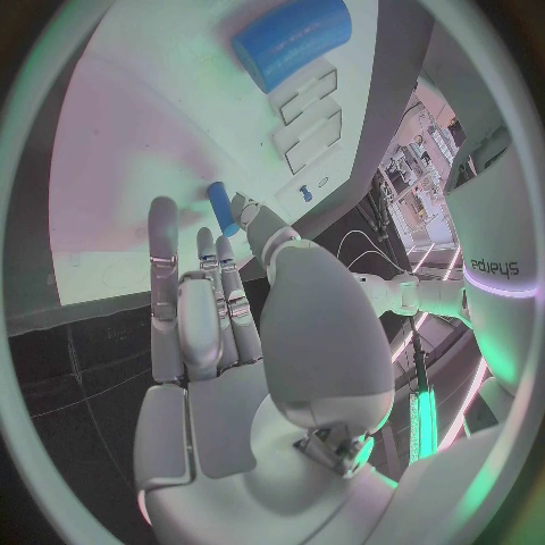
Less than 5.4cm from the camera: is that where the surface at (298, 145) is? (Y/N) N
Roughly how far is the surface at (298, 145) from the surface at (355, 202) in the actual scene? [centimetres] 62.5cm
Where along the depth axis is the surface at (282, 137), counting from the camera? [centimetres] 11.6cm
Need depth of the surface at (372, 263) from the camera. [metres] 0.703m
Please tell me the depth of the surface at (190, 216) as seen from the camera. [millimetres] 145mm
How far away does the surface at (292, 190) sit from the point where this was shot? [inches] 8.7in
